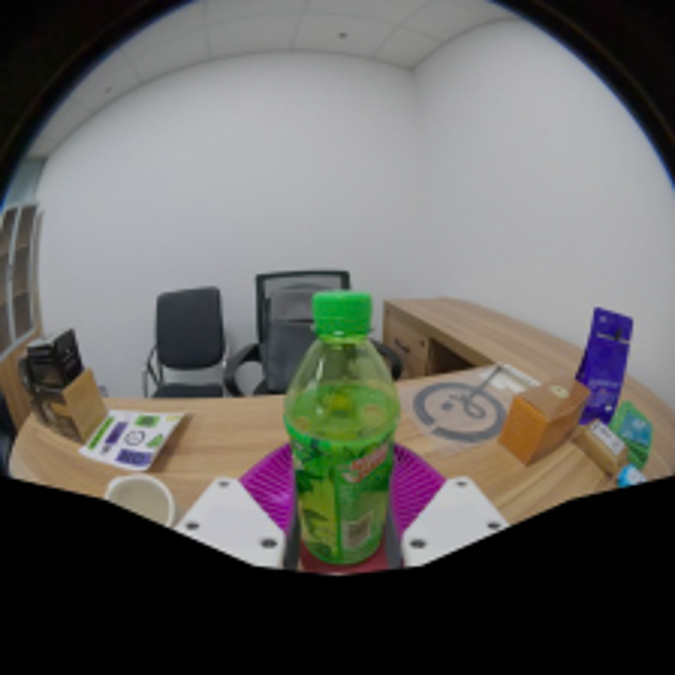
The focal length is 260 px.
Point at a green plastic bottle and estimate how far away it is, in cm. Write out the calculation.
Location: (342, 414)
Opposite edges: (287, 427), (393, 427)
Span in pixels = 393 - 287 = 106 px
Real span ≈ 4.2 cm
Distance = focal length * real span / span in pixels = 260 * 4.2 / 106 = 10.3 cm
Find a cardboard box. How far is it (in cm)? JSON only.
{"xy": [546, 417], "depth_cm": 21.1}
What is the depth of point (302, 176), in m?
1.270
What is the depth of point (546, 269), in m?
0.754
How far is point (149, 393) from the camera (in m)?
1.304
